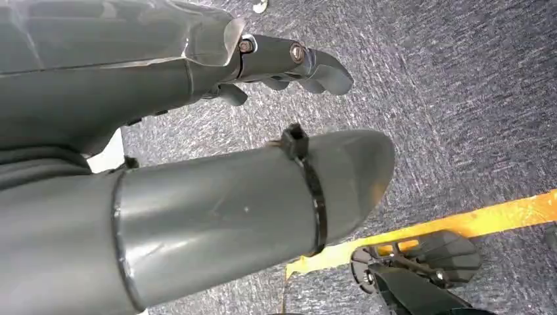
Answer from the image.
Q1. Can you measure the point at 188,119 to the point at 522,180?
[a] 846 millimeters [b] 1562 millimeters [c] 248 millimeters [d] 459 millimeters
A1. [a]

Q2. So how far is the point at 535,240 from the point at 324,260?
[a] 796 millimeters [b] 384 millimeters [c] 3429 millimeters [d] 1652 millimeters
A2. [b]

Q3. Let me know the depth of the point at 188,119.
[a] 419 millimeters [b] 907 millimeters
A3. [b]

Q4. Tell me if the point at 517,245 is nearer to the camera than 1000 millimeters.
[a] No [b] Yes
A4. [b]

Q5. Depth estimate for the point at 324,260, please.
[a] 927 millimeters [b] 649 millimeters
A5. [b]

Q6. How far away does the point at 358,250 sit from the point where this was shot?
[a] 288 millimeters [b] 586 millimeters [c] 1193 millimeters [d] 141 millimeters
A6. [b]

